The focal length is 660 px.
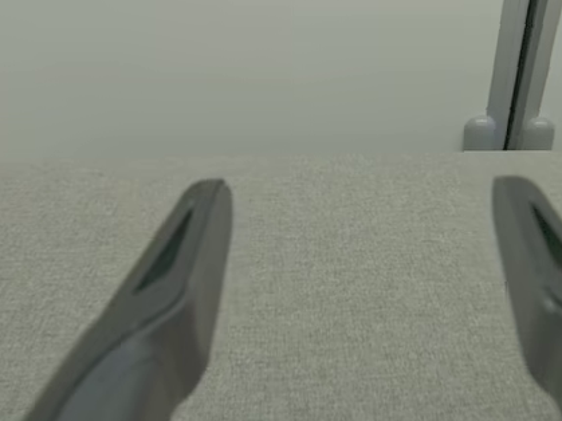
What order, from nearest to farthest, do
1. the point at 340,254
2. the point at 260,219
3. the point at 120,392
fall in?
the point at 120,392
the point at 340,254
the point at 260,219

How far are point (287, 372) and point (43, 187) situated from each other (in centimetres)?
23.6

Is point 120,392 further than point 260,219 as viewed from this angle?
No

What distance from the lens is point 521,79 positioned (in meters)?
0.77

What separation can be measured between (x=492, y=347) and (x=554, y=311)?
221 millimetres

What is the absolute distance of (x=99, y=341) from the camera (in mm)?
80

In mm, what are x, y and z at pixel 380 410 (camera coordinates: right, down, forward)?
(39, 78, 262)

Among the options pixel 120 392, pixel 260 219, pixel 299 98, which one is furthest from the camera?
pixel 299 98

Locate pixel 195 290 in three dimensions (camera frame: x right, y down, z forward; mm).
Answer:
(-11, 10, 87)

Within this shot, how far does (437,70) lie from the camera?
2.461ft

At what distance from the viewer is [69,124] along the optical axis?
805mm

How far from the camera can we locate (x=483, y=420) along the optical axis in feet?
0.83

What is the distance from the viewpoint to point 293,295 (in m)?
0.32

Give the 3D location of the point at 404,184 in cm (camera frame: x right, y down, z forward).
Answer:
(7.9, -1.7, 41.7)

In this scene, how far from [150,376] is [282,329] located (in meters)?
0.23

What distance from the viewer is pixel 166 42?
0.74 m

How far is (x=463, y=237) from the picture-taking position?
0.36 metres

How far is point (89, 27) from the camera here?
73.5 cm

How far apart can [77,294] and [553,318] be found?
0.29 metres

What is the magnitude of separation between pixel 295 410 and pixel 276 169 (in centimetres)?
20.5

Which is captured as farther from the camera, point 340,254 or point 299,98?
point 299,98

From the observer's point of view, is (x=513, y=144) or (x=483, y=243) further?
(x=513, y=144)

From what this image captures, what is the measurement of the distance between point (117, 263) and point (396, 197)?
0.16 m
